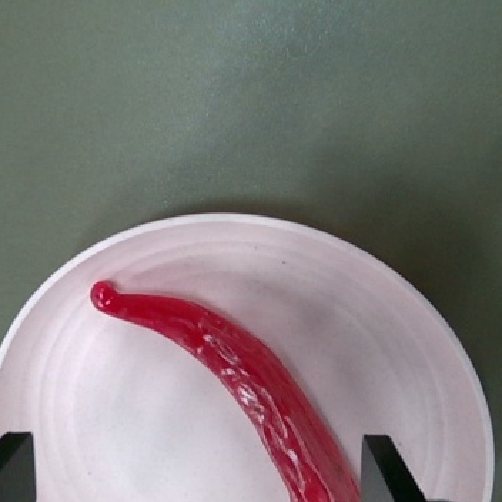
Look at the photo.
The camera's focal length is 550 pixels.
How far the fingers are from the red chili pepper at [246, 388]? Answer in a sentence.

The separation between the fingertips and the red chili pepper at [246, 388] measures 4.7 centimetres.

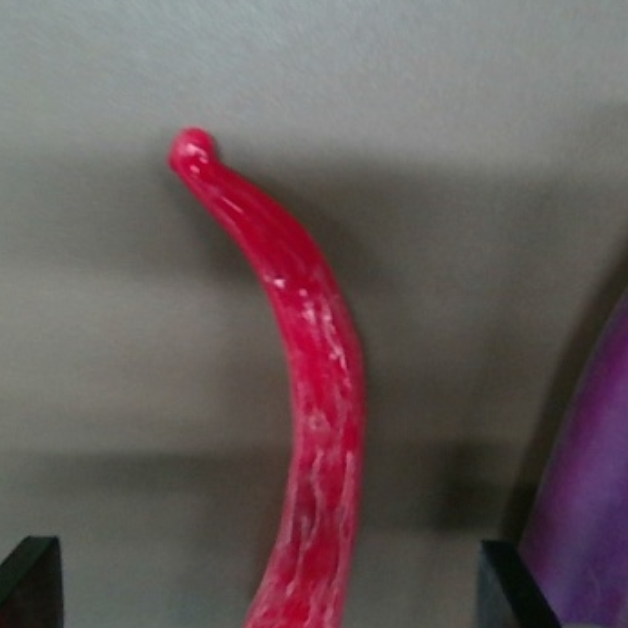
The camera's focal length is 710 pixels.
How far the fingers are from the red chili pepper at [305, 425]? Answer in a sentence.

The separation between the fingertips and the red chili pepper at [305, 425] measures 3.6 centimetres.

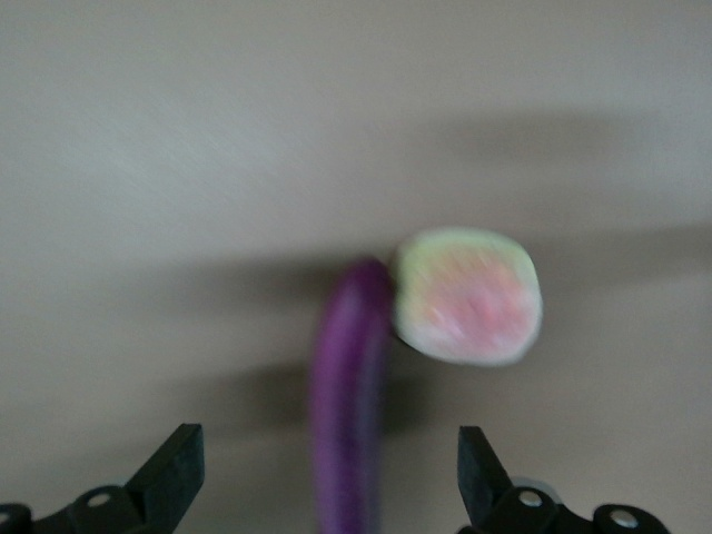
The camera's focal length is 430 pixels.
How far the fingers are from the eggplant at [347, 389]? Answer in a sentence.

The separation between the fingertips and the eggplant at [347, 389] measures 5.4 centimetres.

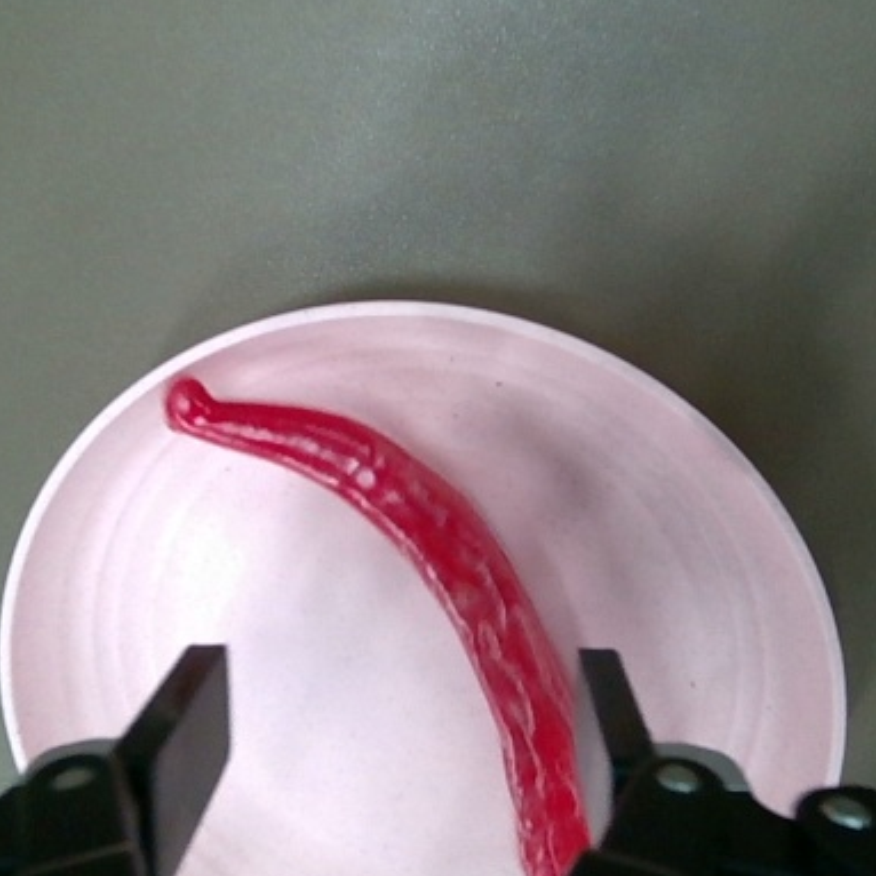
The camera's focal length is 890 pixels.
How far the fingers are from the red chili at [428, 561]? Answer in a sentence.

The separation between the fingertips and the red chili at [428, 561] measures 4.5 centimetres.

